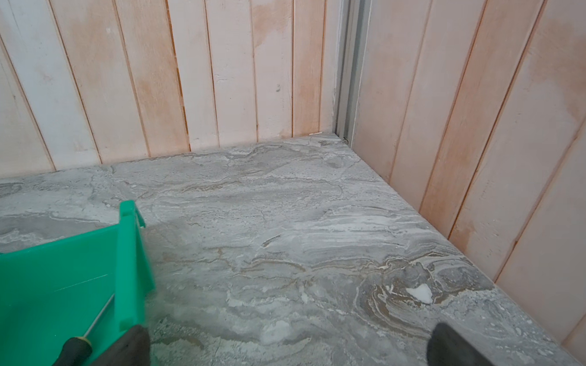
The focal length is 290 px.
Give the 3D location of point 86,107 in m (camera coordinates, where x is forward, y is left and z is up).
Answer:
(0.420, 0.300, 0.103)

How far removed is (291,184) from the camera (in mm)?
410

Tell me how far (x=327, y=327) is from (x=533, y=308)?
0.676ft

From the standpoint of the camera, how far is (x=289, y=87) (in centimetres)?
48.1

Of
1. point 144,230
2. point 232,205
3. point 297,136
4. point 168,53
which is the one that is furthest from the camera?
point 297,136

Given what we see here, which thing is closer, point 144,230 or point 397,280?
point 397,280

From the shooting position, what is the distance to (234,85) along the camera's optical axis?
1.499ft

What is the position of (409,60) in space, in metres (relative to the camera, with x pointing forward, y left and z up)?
(0.375, -0.152, 0.150)

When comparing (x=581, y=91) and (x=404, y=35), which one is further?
(x=404, y=35)

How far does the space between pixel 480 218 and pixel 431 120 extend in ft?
0.401

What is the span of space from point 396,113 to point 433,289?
9.37 inches

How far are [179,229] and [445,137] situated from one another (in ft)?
1.071

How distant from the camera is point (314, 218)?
0.348 meters

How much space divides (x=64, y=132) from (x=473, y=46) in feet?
1.778

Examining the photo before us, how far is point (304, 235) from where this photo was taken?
1.066 feet

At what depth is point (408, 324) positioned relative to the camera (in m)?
0.238

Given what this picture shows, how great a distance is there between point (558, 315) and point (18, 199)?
61.0cm

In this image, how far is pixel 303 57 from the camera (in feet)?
1.523

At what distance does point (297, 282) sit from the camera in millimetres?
271

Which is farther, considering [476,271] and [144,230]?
[144,230]

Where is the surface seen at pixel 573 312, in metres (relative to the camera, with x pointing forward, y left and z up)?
(0.247, -0.239, -0.103)

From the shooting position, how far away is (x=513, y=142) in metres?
0.270

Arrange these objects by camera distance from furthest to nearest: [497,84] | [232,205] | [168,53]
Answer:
[168,53], [232,205], [497,84]
